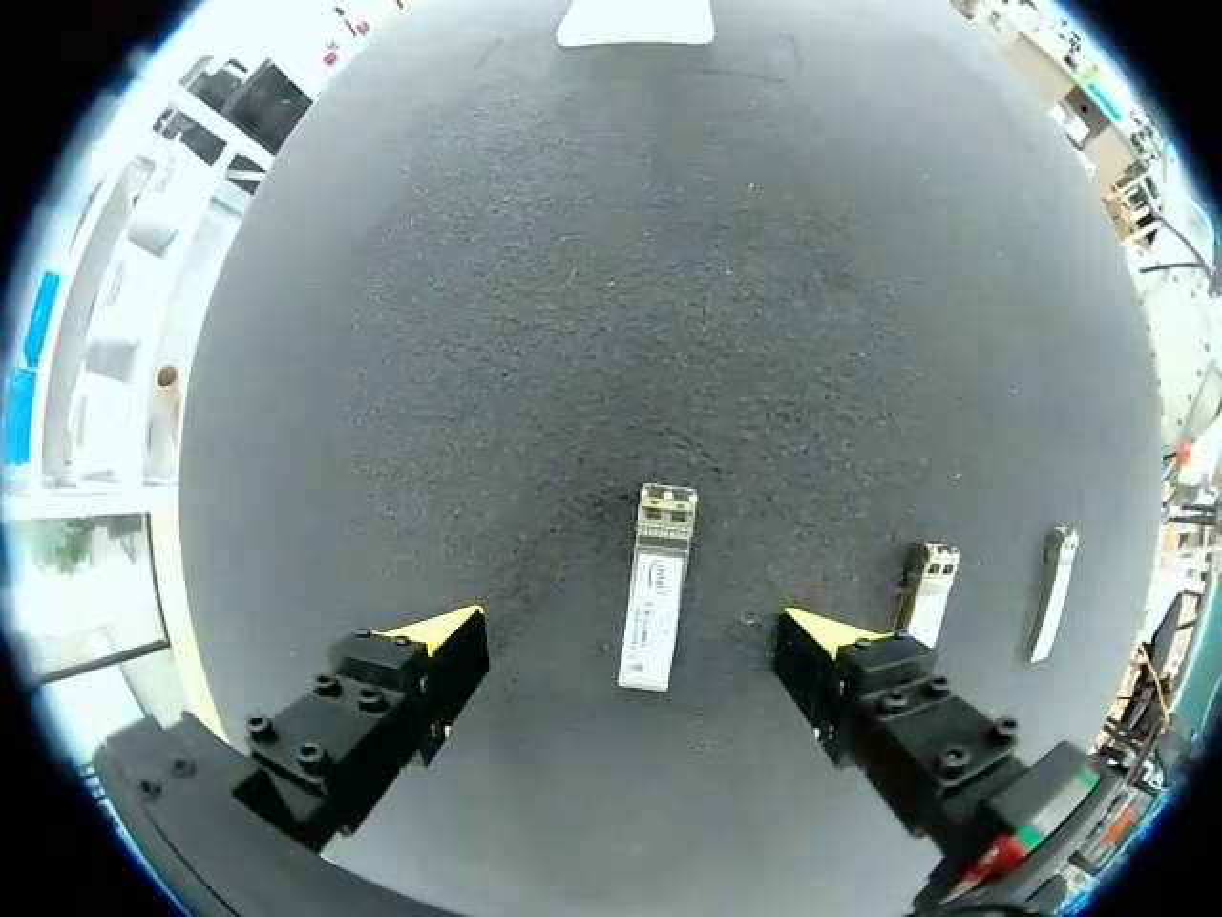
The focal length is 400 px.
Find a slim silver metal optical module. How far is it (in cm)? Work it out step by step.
Pixel: (669, 507)
Endpoints: (630, 584), (679, 591)
Size in pixels = √((679 − 630)² + (591 − 584)²) = 49 px
True size ≈ 1.3 cm
Depth = focal length × true size ÷ size in pixels = 400 × 1.3 ÷ 49 = 10.6 cm
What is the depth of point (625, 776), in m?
0.106
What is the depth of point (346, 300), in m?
0.120
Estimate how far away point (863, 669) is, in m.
0.059
